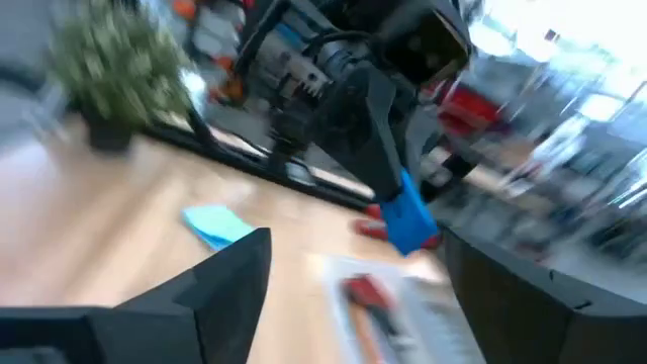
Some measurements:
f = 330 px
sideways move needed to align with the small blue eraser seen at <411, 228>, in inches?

Right by 1.1 in.

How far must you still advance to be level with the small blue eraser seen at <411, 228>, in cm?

Around 3.1 cm.

